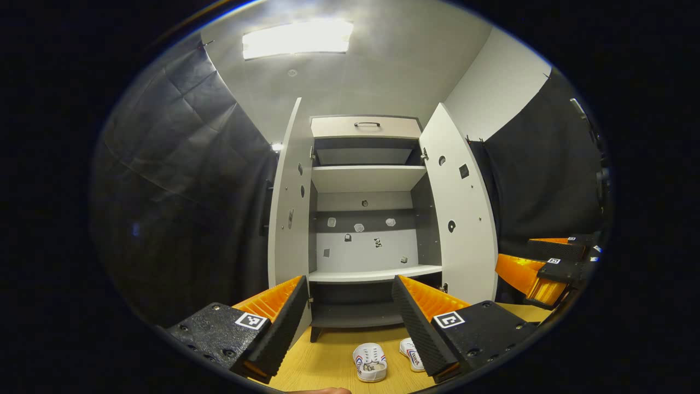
<question>Can you tell if pixel x=226, y=164 is closer to the camera than pixel x=263, y=243? Return a boolean.</question>
<answer>True</answer>
<question>depth check: pixel x=333, y=148 beyond pixel x=429, y=317? Return a boolean.</question>
<answer>True</answer>
<question>What's the depth to pixel x=349, y=182? (in inches) Just the number.</question>
<answer>29.9</answer>
<question>What depth does the camera see pixel x=369, y=297 at? (in inches) Just the number.</question>
<answer>26.2</answer>
<question>Looking at this photo, what's the depth of pixel x=338, y=268? (in inches) Just the number.</question>
<answer>29.5</answer>
<question>Estimate the distance that separates pixel x=226, y=164 and pixel x=263, y=243. (in inches) Just the number.</question>
<answer>22.9</answer>
